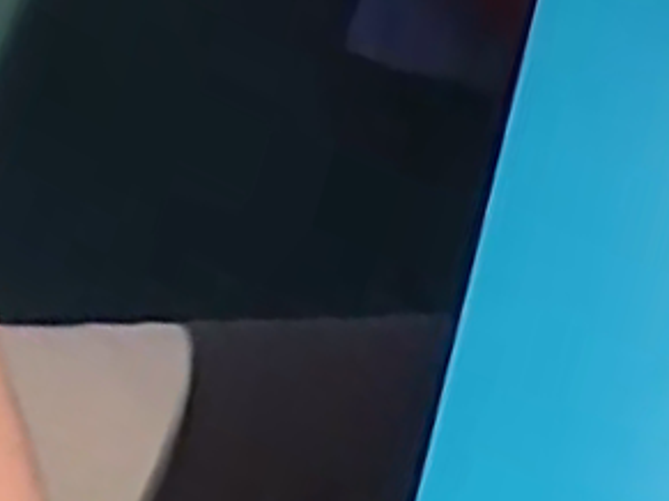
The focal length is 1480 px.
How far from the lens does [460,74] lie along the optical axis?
4.442 feet

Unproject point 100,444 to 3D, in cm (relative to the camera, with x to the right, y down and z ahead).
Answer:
(-9.8, 8.1, 61.3)

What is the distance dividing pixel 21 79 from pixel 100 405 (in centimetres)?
94.3

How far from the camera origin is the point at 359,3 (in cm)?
139.5

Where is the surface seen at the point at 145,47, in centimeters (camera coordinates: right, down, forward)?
(-18.9, -20.4, 148.6)

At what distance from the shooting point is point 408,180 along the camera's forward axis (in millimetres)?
1411

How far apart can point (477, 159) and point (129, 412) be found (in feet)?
2.561

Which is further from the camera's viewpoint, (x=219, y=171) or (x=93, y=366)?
(x=219, y=171)

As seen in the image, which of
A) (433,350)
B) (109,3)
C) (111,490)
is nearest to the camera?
(111,490)

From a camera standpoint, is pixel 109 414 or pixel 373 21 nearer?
pixel 109 414

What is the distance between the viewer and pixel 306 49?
142.6 centimetres

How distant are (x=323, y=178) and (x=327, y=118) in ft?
0.193

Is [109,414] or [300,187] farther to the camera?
[300,187]

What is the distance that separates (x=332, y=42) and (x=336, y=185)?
5.43 inches

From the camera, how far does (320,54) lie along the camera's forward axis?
1420 mm

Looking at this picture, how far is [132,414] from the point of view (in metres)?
0.627

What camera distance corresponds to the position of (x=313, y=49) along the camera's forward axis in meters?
1.423

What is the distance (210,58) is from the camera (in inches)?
57.77

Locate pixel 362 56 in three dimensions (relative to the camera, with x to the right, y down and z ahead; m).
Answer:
(0.026, -0.183, 1.408)

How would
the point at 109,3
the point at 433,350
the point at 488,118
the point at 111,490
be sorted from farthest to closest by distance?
the point at 109,3 → the point at 488,118 → the point at 433,350 → the point at 111,490

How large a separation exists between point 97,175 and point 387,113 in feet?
1.031

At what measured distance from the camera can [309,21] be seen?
142.2 centimetres

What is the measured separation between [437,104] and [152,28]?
0.310m
